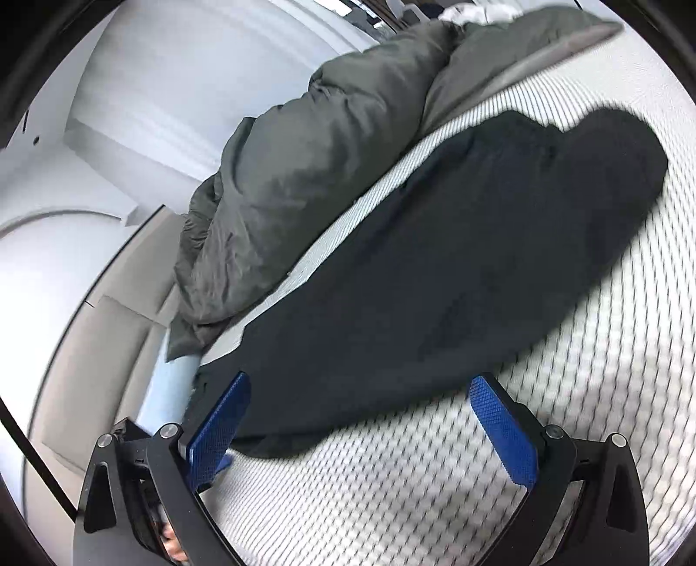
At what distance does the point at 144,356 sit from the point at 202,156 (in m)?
1.481

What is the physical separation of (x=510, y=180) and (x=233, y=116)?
6.602 feet

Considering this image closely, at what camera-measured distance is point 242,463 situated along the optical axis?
12.07 inches

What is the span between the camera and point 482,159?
0.213 metres

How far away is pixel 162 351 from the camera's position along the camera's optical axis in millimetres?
907

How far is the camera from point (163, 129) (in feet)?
4.292

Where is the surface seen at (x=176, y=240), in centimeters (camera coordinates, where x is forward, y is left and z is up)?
(163.8, 136.2, 43.5)

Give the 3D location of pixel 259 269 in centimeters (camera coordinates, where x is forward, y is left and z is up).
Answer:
(59.2, 22.9, 6.8)

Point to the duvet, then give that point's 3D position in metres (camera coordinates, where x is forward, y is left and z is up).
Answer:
(313, 166), at (0.437, 0.080, 0.240)

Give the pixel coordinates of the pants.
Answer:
[457, 261]

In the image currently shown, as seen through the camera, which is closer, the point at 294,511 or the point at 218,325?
the point at 294,511

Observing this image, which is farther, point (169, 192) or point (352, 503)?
point (169, 192)

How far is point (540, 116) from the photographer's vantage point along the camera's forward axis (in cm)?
20.7

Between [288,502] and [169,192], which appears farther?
[169,192]

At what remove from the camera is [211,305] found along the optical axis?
716 millimetres

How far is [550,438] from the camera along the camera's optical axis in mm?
58

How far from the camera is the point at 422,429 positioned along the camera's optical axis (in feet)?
0.528

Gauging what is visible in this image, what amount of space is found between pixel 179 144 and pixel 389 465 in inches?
89.99

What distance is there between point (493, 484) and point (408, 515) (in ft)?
0.196
